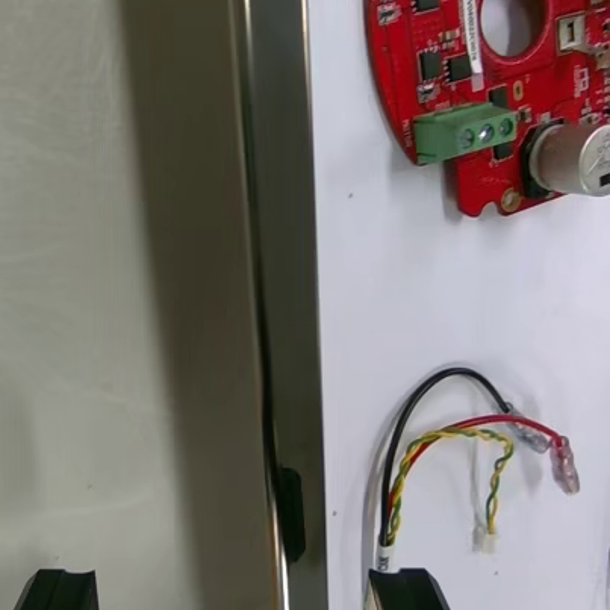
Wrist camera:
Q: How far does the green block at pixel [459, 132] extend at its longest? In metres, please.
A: 0.025 m
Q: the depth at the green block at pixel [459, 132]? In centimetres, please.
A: 13.2 cm
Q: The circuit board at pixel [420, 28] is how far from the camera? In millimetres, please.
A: 133 mm
